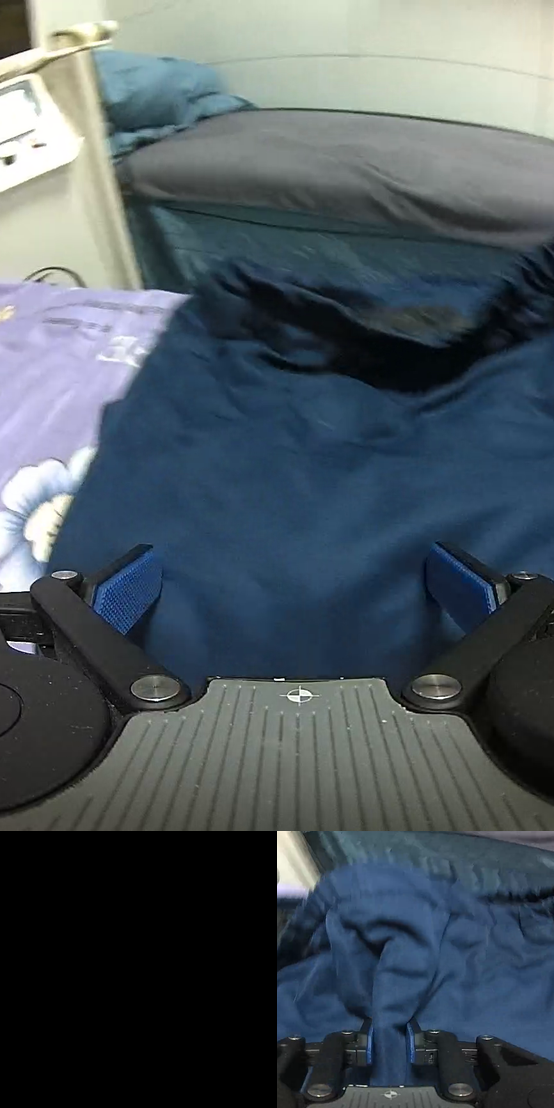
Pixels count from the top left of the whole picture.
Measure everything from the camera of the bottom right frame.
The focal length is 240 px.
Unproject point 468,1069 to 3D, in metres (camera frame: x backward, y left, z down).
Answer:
(-0.069, -0.017, 0.031)

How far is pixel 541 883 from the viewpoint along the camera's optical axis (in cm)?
47.7

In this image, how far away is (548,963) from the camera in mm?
189

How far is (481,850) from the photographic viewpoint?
0.541m

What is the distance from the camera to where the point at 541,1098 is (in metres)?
0.050

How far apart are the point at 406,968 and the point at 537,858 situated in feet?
1.564

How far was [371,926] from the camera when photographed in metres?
0.160

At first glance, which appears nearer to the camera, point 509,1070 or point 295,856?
point 509,1070

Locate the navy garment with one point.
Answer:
(447, 973)

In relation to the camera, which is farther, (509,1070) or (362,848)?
(362,848)

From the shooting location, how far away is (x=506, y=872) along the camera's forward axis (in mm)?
543

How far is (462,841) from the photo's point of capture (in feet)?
1.838

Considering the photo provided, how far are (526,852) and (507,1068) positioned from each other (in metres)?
0.535

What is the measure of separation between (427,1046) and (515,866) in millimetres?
551

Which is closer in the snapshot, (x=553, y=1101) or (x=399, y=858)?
(x=553, y=1101)

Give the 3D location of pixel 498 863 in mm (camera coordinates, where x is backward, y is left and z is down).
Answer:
(-532, -219, -269)

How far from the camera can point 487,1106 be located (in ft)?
0.167
